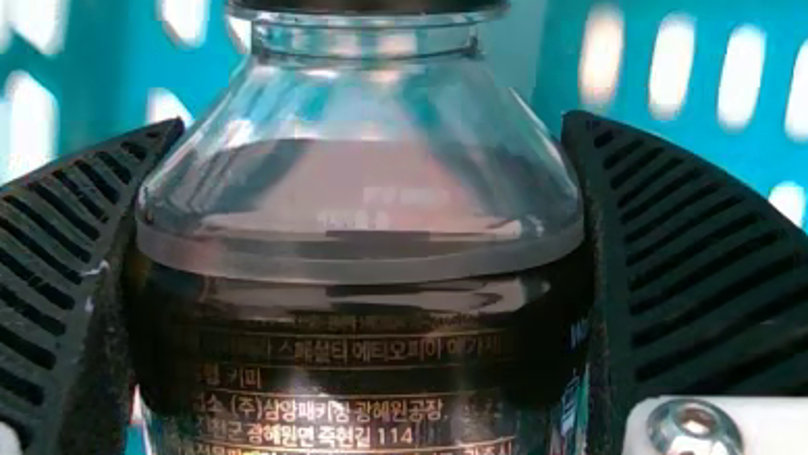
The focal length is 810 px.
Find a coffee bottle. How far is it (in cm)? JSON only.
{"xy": [368, 383], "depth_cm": 8.9}
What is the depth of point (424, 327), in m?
0.090
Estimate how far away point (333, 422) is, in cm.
9.0
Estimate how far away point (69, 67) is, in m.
0.208
